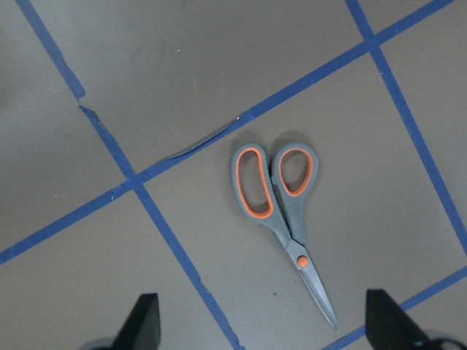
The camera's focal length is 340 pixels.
Would the scissors remain out ahead of the end effector after it moves 8.8 cm forward? (yes/no)
Answer: yes
Q: in the gripper frame, how should the end effector translate to align with the scissors?
Answer: 3.2 cm right, then 0.4 cm up
